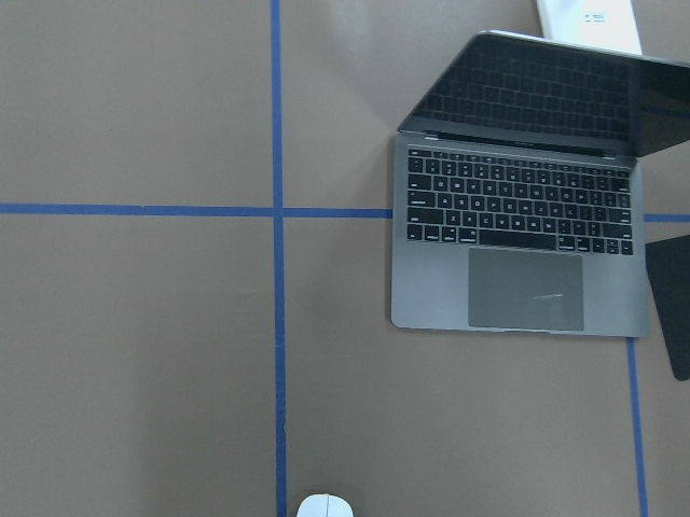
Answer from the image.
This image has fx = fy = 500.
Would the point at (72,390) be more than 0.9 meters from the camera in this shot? No.
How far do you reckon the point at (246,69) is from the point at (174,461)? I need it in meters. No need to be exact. 0.40 meters.
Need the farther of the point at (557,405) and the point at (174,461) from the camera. The point at (557,405).
